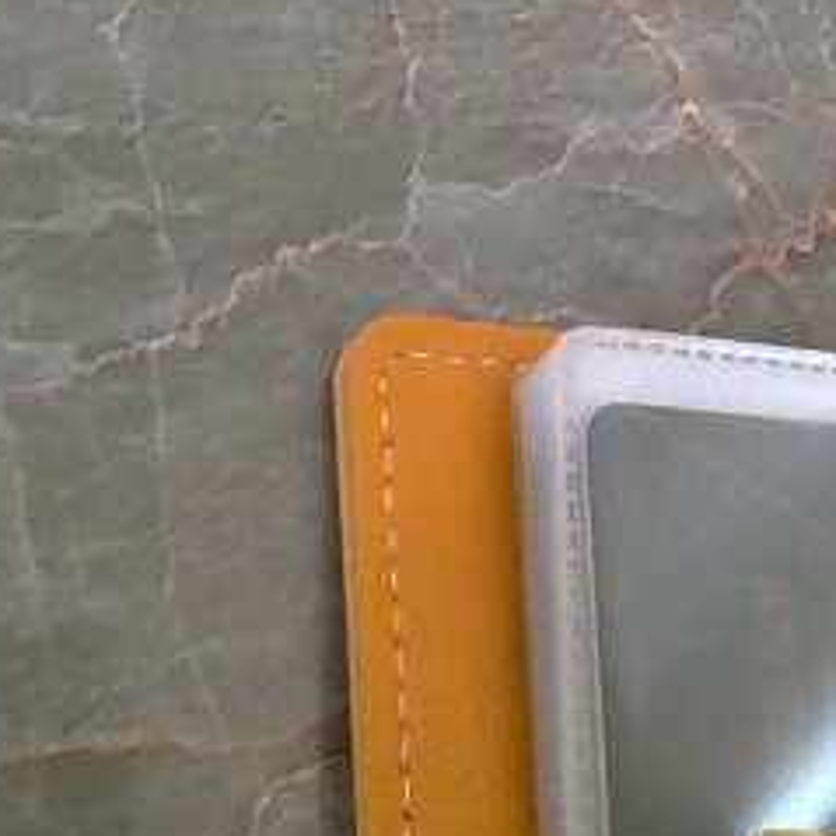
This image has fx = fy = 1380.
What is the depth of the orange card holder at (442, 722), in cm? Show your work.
Actual size ≈ 1.3 cm
Edge pixels: (356, 780), (531, 779)
Apparent size = √((531 − 356)² + (780 − 779)²) = 175 px
Distance from the camera = focal length × actual size ÷ apparent size = 1380 × 1.3 ÷ 175 = 10.3 cm
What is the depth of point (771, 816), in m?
0.103
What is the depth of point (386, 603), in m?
0.100
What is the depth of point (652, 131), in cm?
12.3
